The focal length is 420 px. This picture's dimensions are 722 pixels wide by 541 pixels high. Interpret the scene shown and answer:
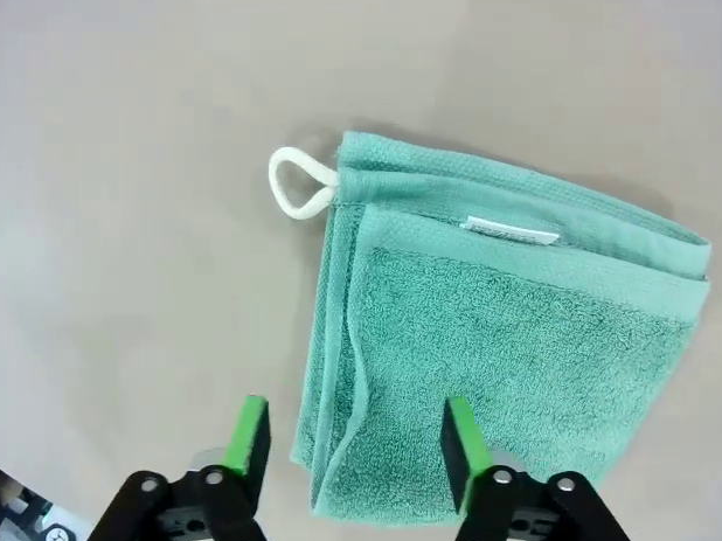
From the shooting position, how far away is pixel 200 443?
0.797 feet

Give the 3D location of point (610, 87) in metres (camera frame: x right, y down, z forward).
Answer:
(0.102, -0.076, 0.141)

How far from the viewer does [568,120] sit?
14.9cm

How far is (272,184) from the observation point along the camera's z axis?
0.172 m

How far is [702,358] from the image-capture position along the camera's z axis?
0.179 m

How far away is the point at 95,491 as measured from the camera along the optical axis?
29.9cm

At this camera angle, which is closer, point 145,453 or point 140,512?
point 140,512

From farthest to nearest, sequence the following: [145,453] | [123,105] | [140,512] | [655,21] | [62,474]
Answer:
1. [62,474]
2. [145,453]
3. [123,105]
4. [655,21]
5. [140,512]

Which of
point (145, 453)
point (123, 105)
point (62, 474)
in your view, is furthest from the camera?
point (62, 474)

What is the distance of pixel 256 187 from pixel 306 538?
25.4 centimetres

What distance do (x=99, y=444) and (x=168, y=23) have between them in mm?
293

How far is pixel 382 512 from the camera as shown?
0.187m

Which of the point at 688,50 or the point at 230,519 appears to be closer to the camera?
the point at 230,519

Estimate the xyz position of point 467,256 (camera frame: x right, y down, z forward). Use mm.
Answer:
(41, -5, 158)

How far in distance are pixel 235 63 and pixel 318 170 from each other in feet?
0.193

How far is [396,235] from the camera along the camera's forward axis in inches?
6.23

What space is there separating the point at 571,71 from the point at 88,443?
39.2 centimetres

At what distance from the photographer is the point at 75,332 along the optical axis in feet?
0.734

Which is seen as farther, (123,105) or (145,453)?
(145,453)

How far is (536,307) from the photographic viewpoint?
162 millimetres

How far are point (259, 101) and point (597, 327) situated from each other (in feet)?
0.559

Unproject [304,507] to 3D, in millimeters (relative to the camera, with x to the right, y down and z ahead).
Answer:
(-39, 161, 255)

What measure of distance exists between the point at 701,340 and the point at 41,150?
0.378 metres
